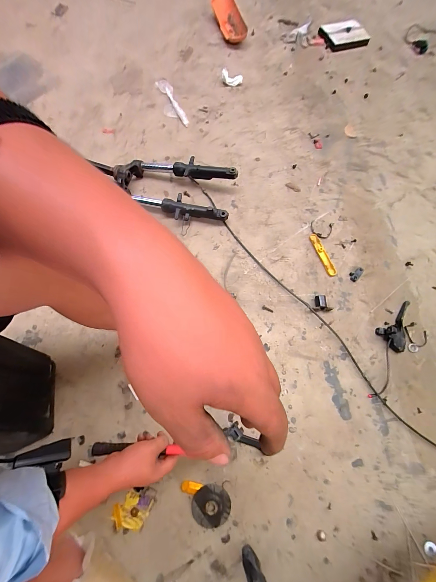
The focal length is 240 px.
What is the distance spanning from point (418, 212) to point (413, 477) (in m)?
0.817

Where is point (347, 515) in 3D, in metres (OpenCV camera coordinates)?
(0.301, 0.523, 0.553)

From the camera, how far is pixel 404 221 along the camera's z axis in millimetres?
823

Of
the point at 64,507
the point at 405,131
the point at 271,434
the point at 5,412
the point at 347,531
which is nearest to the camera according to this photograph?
the point at 271,434

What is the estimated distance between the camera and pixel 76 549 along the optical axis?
1.666ft

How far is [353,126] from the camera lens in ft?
3.131

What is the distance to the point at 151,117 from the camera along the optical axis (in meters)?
0.925

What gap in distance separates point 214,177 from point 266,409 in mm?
808

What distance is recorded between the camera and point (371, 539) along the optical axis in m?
0.540

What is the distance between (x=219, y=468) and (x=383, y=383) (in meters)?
0.487

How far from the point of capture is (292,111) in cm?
97.0

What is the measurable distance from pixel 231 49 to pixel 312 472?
5.098 feet

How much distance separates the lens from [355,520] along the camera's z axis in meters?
0.551

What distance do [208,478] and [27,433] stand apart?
41.6cm

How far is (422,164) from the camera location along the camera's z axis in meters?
0.902

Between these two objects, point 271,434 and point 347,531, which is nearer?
point 271,434

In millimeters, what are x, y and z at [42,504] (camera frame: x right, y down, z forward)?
(-215, 261, 290)

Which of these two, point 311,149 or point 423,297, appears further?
point 311,149

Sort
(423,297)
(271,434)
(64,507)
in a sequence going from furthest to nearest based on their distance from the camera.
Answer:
(423,297) > (64,507) > (271,434)

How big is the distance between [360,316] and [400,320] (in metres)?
0.109

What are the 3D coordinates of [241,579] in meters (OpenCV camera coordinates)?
(0.051, 0.633, 0.521)

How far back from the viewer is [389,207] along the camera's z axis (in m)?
0.838

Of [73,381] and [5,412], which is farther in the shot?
[73,381]
